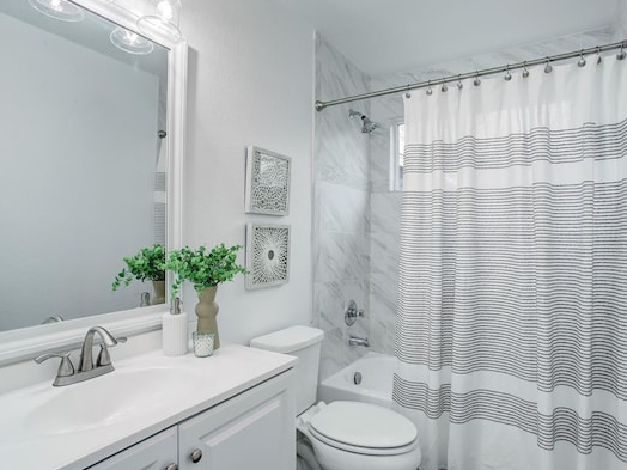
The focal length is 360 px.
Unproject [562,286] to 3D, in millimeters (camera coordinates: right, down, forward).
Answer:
(1141, 235, 1593)

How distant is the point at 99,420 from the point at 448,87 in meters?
2.04

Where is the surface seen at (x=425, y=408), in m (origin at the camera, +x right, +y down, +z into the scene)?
(0.59, 0.91, 1.86)

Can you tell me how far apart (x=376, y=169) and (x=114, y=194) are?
81.8 inches

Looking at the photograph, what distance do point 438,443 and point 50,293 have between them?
1843mm

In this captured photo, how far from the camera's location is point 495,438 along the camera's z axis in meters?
1.71

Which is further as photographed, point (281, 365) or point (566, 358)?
point (566, 358)

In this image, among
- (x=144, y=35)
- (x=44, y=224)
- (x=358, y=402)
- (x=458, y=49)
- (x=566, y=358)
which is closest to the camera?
(x=44, y=224)

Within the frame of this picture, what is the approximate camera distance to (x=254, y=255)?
1.73 m

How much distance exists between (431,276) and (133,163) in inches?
57.4

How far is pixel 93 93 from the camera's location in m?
1.18

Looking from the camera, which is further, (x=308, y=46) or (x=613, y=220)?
(x=308, y=46)

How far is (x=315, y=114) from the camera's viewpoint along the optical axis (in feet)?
7.18

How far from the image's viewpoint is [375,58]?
2573mm

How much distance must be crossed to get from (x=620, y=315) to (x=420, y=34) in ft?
6.20

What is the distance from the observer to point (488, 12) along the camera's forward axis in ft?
6.53

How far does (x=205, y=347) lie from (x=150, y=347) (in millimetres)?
207

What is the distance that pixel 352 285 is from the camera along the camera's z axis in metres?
2.61

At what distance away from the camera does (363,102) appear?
2793 millimetres

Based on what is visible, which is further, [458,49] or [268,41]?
[458,49]

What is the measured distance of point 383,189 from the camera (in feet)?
9.39

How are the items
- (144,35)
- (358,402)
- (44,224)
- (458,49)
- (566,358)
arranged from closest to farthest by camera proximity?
(44,224) → (144,35) → (566,358) → (358,402) → (458,49)

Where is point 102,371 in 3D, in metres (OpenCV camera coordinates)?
(-0.63, 0.41, 1.09)
